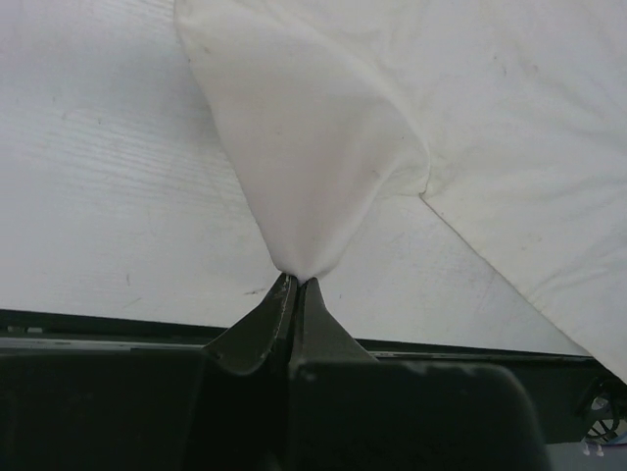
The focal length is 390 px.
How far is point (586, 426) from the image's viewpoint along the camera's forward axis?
1.756ft

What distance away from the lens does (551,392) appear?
478 mm

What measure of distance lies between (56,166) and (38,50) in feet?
0.209

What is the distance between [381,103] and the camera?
0.260m

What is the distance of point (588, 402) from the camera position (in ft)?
1.647

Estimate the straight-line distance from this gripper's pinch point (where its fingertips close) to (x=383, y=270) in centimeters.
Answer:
19.1

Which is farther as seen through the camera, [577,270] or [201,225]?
[577,270]

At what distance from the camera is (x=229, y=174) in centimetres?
26.0

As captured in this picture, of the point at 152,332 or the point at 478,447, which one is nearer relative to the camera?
the point at 478,447

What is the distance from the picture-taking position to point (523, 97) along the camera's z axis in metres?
0.287

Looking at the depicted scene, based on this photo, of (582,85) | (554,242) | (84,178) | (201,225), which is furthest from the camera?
(554,242)

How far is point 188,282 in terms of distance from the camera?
28.9cm

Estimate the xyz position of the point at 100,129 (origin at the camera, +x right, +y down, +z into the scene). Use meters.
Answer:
(-0.127, -0.066, 0.229)

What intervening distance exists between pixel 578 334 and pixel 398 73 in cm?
37.6

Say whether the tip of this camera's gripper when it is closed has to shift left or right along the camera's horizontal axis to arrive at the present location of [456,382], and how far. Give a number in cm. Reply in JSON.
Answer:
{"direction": "right", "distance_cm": 1.7}

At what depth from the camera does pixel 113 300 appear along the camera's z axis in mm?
280

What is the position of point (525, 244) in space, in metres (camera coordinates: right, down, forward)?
(0.198, 0.004, 0.354)

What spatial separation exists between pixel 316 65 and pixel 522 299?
1.010ft

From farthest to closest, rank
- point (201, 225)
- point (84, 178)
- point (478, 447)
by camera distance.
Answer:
point (201, 225), point (84, 178), point (478, 447)

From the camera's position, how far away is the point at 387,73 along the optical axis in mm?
255

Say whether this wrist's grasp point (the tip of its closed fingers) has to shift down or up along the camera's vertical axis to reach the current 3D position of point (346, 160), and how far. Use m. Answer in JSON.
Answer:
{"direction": "up", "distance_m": 0.073}

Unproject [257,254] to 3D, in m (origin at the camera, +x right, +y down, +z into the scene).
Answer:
(-0.041, 0.011, 0.293)

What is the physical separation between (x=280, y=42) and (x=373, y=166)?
102 millimetres

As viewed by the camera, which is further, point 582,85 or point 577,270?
point 577,270

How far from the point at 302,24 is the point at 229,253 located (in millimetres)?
160

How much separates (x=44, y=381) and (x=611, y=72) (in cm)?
39.3

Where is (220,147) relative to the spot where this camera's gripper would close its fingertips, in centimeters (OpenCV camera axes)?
(-5.4, -7.7, 10.2)
